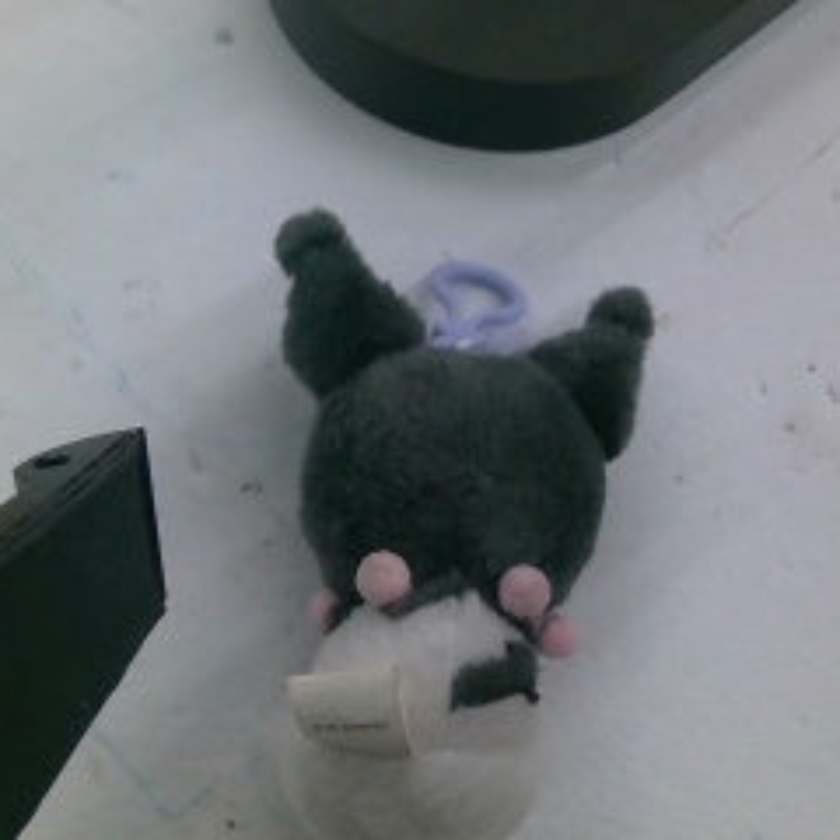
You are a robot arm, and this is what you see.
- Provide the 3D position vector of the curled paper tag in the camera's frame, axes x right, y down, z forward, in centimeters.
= (-1.5, 4.6, 11.9)
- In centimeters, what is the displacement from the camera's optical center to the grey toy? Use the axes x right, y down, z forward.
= (0.4, 0.4, 14.4)
